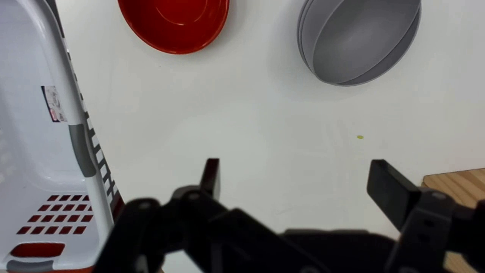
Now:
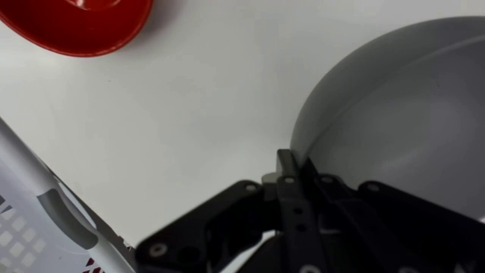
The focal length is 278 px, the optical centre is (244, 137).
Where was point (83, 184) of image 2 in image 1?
[105, 128]
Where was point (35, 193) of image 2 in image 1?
[68, 123]
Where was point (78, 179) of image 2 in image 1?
[103, 123]
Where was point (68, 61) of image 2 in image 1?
[139, 45]
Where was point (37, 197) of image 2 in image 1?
[68, 125]
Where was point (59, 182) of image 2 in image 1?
[87, 118]
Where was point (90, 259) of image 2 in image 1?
[53, 196]
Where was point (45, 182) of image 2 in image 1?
[79, 117]
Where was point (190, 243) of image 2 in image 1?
on the gripper
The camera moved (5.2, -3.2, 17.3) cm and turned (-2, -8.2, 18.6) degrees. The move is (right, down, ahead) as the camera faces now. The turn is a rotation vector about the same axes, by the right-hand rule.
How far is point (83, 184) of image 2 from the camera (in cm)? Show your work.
Same point in image 1: (105, 128)
Lens distortion: small
With the camera's turn undone = (105, 128) rotated by (2, 8.2, -18.6) degrees = (154, 155)
Parallax in x = 154 - 83 = 71 px
Pixels from centre = 154 - 244 = -90 px
Depth = (focal length · move right - pixels from centre · move ahead) / parallax = (278 · 5.2 - (-90) · 17.3) / 71 = (1445.6 - (-1557)) / 71 = 3002.6 / 71 = 42.3 cm
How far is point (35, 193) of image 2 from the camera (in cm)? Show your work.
Same point in image 1: (68, 123)
Lens distortion: small
With the camera's turn undone = (68, 123) rotated by (2, 8.2, -18.6) degrees = (122, 161)
Parallax in x = 122 - 35 = 87 px
Pixels from centre = 122 - 244 = -122 px
Depth = (focal length · move right - pixels from centre · move ahead) / parallax = (278 · 5.2 - (-122) · 17.3) / 87 = (1445.6 - (-2110.6)) / 87 = 3556.2 / 87 = 40.9 cm
